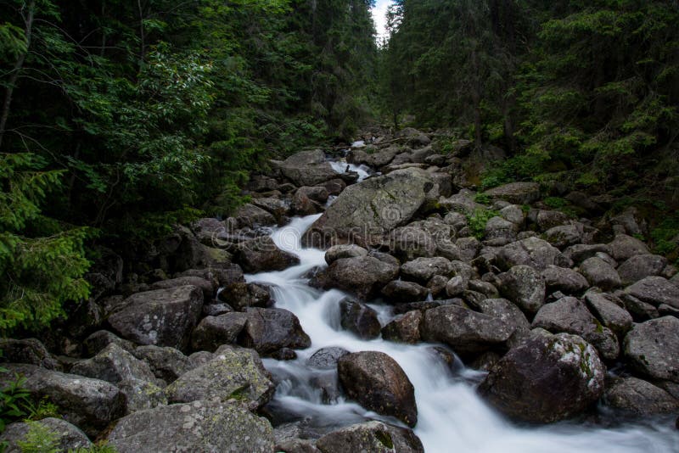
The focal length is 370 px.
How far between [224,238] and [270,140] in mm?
10903

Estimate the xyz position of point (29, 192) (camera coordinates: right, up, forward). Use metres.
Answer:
(-3.06, 0.33, 3.66)

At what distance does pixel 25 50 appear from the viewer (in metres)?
3.49

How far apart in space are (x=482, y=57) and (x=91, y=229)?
1448 cm

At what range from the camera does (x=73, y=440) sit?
9.93 feet

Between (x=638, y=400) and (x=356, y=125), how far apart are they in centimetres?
2065

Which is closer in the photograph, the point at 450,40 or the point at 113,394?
the point at 113,394

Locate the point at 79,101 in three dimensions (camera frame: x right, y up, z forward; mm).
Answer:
(-3248, 1563, 4633)

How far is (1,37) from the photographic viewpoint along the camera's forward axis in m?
3.65

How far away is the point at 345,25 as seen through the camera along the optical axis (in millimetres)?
22156

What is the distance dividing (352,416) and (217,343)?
2.68 m

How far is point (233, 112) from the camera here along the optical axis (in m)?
10.0

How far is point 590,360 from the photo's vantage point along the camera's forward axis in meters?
5.61

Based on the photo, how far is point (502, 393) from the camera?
581 cm

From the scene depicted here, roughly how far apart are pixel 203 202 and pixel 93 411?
6897 mm

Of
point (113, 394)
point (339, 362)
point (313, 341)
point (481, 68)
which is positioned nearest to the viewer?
point (113, 394)

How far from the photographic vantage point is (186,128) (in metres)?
6.97

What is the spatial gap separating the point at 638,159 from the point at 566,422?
992cm

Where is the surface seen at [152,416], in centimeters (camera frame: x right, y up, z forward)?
(-172, -175, 342)

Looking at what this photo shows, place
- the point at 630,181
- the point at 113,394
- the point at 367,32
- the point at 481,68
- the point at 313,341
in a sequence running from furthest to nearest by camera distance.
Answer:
the point at 367,32 → the point at 481,68 → the point at 630,181 → the point at 313,341 → the point at 113,394

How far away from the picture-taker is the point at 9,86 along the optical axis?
13.4ft

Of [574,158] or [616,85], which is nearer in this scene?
[616,85]

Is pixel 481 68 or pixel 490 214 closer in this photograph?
pixel 490 214
